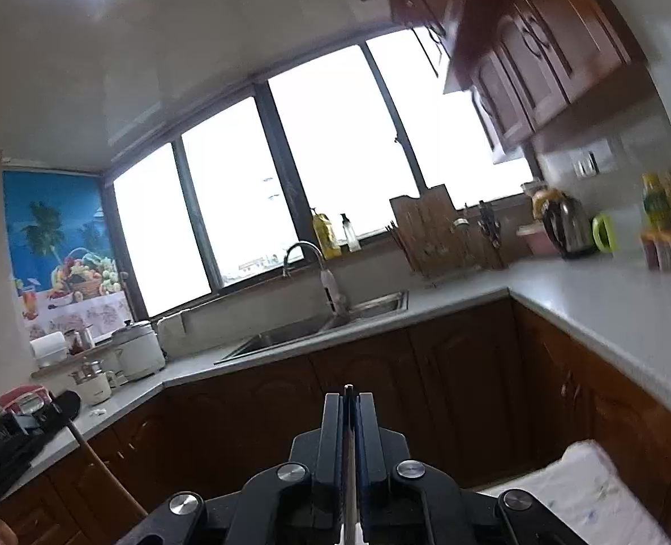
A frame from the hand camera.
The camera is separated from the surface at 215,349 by 171 centimeters.
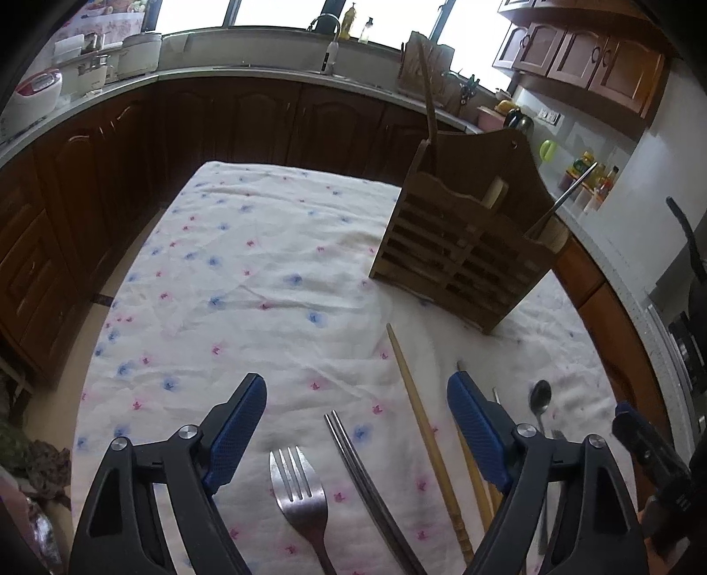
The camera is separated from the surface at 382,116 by 96 centimeters.
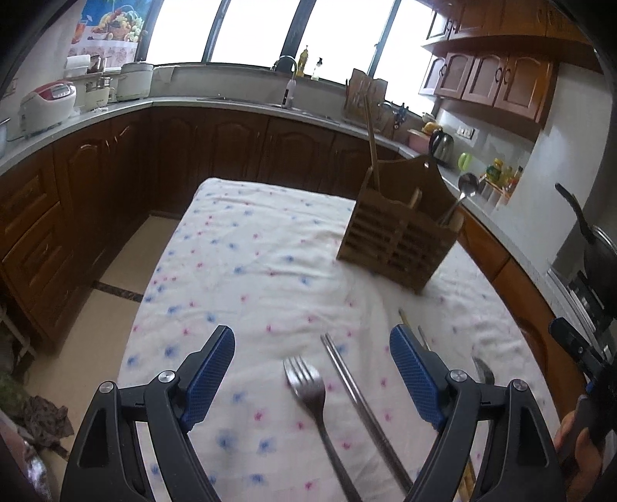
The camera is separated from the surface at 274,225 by 40 centimeters.
